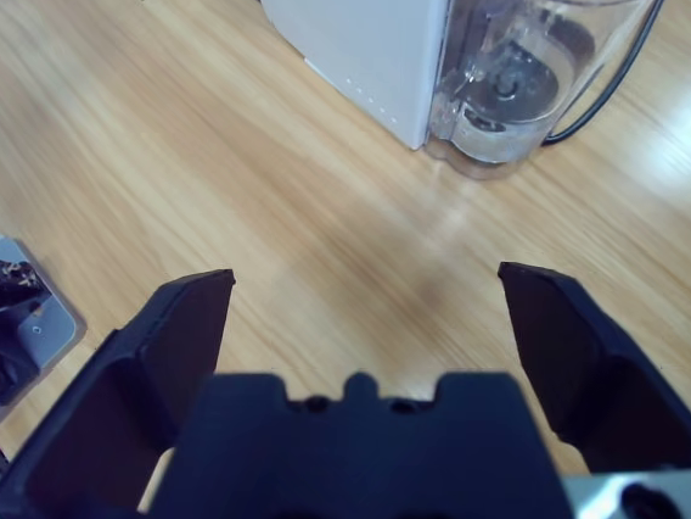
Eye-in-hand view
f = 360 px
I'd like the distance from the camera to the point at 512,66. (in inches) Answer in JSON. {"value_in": 6.8}
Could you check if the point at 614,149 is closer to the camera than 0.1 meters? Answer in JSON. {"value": false}
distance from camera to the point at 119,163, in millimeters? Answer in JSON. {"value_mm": 311}
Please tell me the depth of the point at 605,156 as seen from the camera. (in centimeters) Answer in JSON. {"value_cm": 26.7}
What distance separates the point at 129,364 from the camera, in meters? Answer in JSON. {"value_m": 0.072}
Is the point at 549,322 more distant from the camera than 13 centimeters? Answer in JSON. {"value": false}
